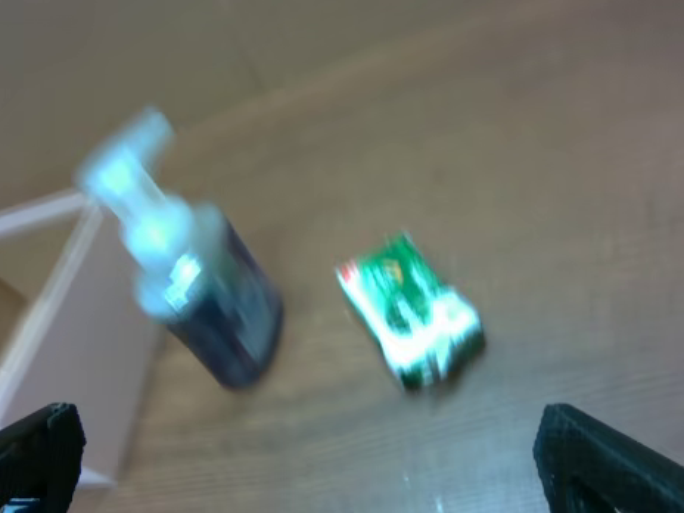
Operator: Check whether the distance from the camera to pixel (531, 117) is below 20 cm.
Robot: no
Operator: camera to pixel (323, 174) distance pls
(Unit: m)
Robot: 0.450
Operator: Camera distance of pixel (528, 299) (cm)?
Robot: 30.0
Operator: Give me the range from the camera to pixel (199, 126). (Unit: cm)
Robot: 60.4
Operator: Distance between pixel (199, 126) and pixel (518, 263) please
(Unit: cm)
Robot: 44.7
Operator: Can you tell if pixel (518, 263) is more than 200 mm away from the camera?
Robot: yes
